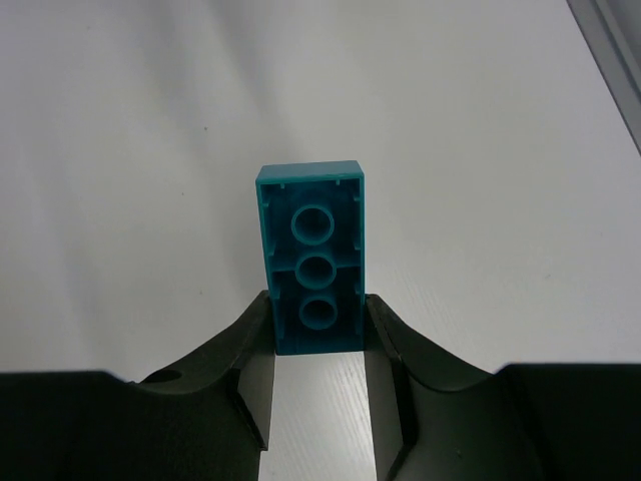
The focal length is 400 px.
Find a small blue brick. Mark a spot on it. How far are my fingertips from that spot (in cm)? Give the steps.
Where the fingertips would meet: at (320, 302), depth ≈ 14.9 cm
Small blue brick: at (310, 202), depth ≈ 12.2 cm
Forward = object depth - fingertip depth = 12.2 - 14.9 = -2.7 cm
Right of the fingertips ≈ -0.2 cm
Down from the fingertips ≈ -3.5 cm
Total distance = sqrt(forward^2 + right^2 + down^2) = sqrt((-2.7)^2 + (-0.2)^2 + (-3.5)^2) = 4.4 cm
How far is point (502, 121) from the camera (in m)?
0.402
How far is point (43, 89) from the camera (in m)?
0.394
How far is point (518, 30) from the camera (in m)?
0.415
